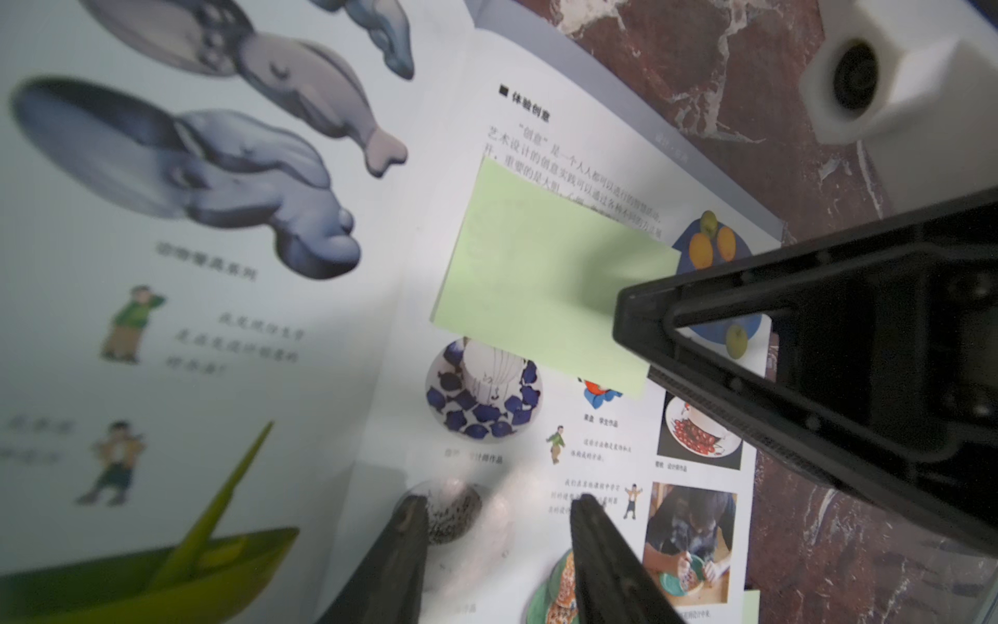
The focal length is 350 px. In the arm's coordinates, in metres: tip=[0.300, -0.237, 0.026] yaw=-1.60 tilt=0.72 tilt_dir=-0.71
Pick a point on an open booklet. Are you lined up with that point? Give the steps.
Open booklet: pixel (216, 336)
Spot straight below the gripper: (479, 491)
Gap right in the picture ≈ -0.065 m
Gap up in the picture ≈ 0.044 m
Picture right, in the arm's axes = (cos(yaw), sin(yaw)) = (cos(-1.60), sin(-1.60)) = (-0.029, -1.000)
Picture up, in the arm's axes = (-sin(yaw), cos(yaw)) = (1.000, -0.029)
Move = gap right × picture right + gap up × picture up = -0.065 × (-0.029, -1.000) + 0.044 × (1.000, -0.029) = (0.046, 0.064) m
Goal = tip + move = (0.300, -0.237) + (0.046, 0.064) = (0.346, -0.173) m
Length of the move = √(0.046² + 0.064²) = 0.079 m
Lined up (within 0.02 m)? 0.079 ≥ 0.02, so no
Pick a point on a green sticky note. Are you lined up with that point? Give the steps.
Green sticky note: pixel (540, 282)
Spot straight below the gripper: (479, 491)
Gap right in the picture ≈ 0.021 m
Gap up in the picture ≈ 0.061 m
Picture right, in the arm's axes = (cos(yaw), sin(yaw)) = (cos(-1.60), sin(-1.60)) = (-0.029, -1.000)
Picture up, in the arm's axes = (-sin(yaw), cos(yaw)) = (1.000, -0.029)
Move = gap right × picture right + gap up × picture up = 0.021 × (-0.029, -1.000) + 0.061 × (1.000, -0.029) = (0.060, -0.023) m
Goal = tip + move = (0.300, -0.237) + (0.060, -0.023) = (0.360, -0.260) m
Length of the move = √(0.060² + (-0.023)²) = 0.064 m
Lined up (within 0.02 m)? 0.064 ≥ 0.02, so no
